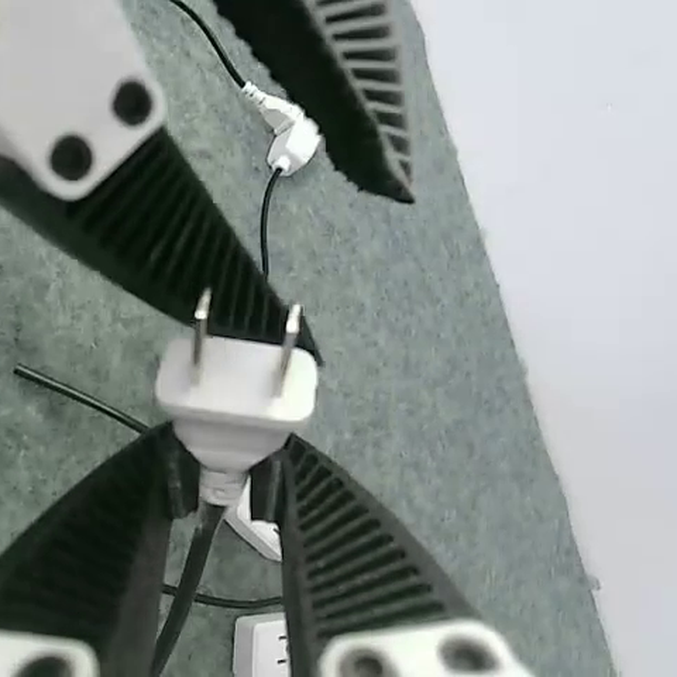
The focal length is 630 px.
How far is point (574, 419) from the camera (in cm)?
53.7
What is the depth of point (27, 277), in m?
0.322
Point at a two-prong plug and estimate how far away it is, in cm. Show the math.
Pixel: (234, 395)
Edges: (155, 388), (311, 413)
Size in pixels = √((311 − 155)² + (413 − 388)²) = 158 px
Physical size ≈ 2.4 cm
Depth = focal length × physical size / size in pixels = 630 × 2.4 / 158 = 9.6 cm
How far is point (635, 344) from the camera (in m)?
0.486
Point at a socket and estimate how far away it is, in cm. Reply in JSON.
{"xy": [260, 638], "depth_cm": 33.8}
